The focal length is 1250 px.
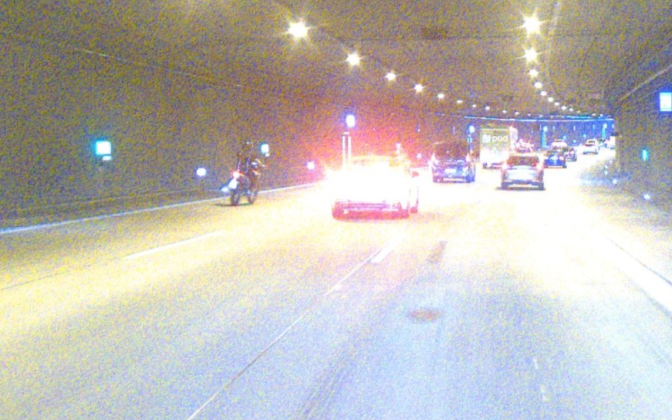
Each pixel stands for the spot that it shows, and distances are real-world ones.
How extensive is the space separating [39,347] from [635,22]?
28.8 metres

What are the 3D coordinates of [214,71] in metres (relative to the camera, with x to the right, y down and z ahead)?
(-4.34, -4.77, 45.77)

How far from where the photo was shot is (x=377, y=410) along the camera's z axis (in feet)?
24.7

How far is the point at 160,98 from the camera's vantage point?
3922cm

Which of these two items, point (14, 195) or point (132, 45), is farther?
point (132, 45)

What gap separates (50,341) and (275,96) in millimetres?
45952

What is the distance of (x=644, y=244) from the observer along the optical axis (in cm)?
2116

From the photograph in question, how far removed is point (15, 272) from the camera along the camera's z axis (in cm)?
1589

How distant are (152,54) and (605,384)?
103ft

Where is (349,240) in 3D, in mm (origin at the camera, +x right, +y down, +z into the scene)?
(252, 498, 21807)

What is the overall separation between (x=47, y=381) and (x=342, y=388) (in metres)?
1.95

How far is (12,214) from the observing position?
1080 inches

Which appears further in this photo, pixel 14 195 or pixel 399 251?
pixel 14 195

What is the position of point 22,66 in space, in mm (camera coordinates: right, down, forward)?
(-6880, -3059, 28641)

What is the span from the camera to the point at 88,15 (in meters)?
31.1

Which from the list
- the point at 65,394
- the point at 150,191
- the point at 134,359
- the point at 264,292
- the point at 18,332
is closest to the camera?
the point at 65,394

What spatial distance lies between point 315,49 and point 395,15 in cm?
1024

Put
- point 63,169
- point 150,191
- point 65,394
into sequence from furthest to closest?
point 150,191 > point 63,169 > point 65,394

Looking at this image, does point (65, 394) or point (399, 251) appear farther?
point (399, 251)

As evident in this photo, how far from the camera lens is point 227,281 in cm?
1488

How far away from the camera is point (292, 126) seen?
59.2 metres

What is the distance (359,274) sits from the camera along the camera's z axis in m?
15.8

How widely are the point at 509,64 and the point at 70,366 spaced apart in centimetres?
4583
